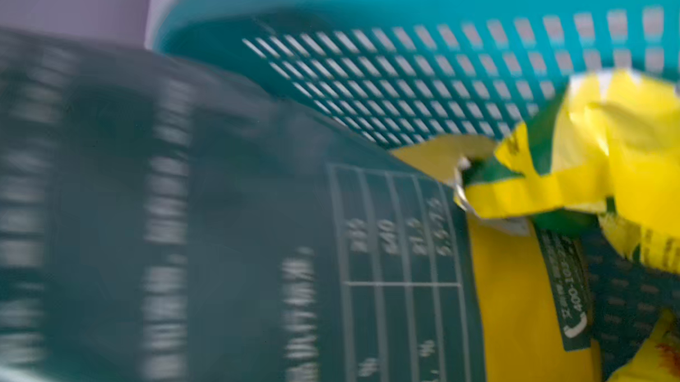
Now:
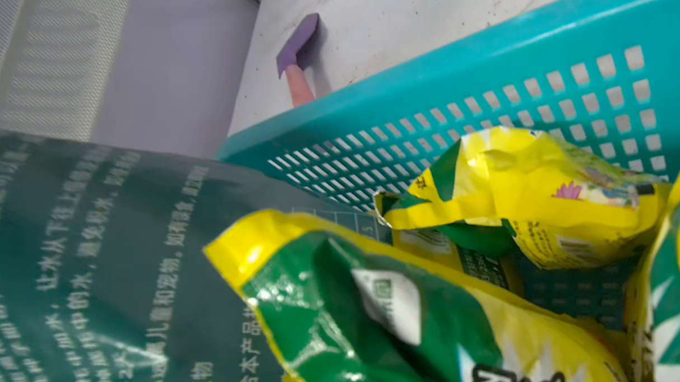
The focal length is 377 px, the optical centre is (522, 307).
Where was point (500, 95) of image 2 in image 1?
[634, 20]
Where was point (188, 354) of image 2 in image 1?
out of view
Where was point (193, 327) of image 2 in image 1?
out of view
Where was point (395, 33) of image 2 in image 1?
out of view
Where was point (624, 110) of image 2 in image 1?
out of view
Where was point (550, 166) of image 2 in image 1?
out of view
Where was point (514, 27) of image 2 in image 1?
out of view
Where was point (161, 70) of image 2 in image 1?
out of view
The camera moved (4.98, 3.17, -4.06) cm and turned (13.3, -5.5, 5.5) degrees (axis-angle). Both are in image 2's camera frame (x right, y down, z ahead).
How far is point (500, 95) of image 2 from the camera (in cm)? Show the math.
In image 1: (634, 20)
Lens distortion: small, but non-square pixels can throw off triangulation
Estimated depth ≈ 16.9 cm
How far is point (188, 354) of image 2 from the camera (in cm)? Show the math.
In image 1: out of view, so can't triangulate
Estimated depth ≈ 11.3 cm
